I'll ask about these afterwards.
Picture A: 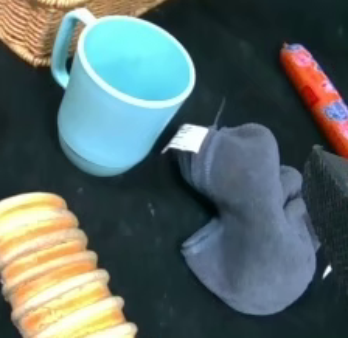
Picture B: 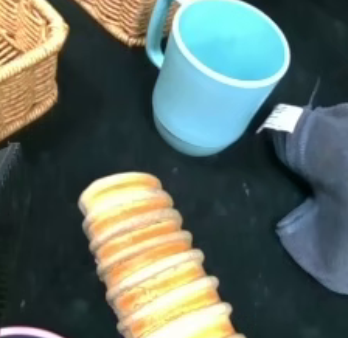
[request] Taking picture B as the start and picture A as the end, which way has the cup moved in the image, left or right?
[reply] Left
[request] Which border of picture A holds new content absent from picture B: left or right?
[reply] Right
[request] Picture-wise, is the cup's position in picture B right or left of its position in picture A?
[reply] Right
